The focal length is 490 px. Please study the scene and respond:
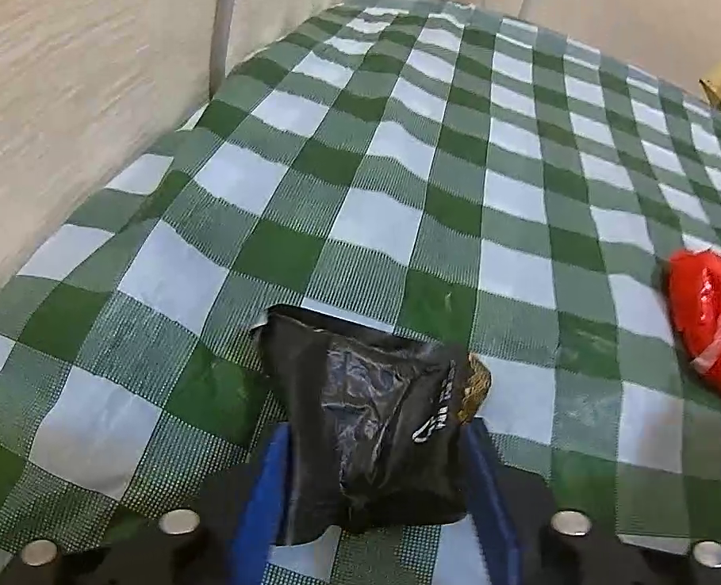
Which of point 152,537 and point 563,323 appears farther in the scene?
point 563,323

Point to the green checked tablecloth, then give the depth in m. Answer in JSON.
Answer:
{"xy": [458, 172], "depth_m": 0.230}

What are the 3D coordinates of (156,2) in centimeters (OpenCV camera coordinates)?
(-9.3, -13.2, 18.0)

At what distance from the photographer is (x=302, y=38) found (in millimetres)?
287

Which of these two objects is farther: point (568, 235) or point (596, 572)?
point (568, 235)

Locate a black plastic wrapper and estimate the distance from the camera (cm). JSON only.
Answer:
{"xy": [378, 410], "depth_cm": 12.3}

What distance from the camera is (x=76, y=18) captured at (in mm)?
139

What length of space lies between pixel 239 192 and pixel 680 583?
0.594 feet

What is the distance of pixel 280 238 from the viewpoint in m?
0.18

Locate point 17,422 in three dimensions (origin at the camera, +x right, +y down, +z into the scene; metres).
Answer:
(-0.095, 0.035, 0.107)

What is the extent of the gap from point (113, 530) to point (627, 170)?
0.32 metres

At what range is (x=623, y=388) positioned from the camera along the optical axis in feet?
0.53

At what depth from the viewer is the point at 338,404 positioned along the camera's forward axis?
124 millimetres

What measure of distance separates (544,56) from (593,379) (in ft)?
1.01

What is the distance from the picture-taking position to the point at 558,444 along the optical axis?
0.14m

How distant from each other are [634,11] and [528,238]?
136.4 centimetres

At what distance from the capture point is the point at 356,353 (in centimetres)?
13.1

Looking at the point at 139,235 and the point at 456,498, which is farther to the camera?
the point at 139,235

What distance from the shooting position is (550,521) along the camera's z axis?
7.5cm
